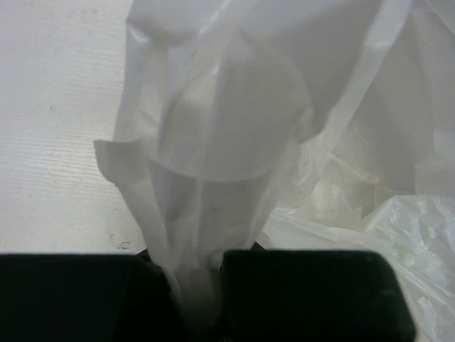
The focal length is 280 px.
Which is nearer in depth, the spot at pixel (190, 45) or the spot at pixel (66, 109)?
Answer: spot at pixel (66, 109)
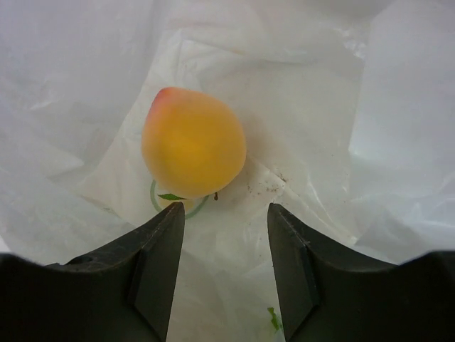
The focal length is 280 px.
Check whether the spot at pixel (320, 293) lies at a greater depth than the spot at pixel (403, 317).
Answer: yes
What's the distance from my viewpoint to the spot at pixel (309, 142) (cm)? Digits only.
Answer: 21.9
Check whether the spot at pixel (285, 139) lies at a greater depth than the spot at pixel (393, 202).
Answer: yes
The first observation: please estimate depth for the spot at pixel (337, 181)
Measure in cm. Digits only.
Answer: 26.2
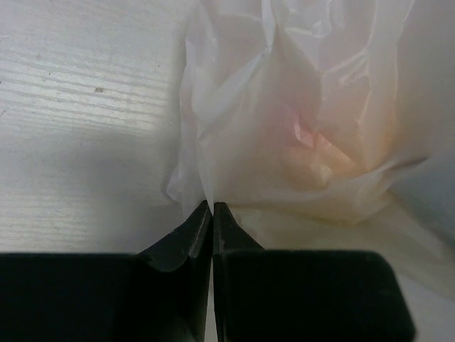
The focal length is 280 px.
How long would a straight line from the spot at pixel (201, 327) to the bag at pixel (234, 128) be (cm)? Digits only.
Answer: 11.2
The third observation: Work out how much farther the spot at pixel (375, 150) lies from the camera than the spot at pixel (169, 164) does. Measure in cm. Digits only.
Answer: 4.4
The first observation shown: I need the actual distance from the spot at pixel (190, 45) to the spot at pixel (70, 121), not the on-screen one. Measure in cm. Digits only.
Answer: 12.6
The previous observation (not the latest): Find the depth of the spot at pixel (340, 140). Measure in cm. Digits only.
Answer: 20.8
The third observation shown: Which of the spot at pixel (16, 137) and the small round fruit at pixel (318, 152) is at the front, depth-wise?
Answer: spot at pixel (16, 137)
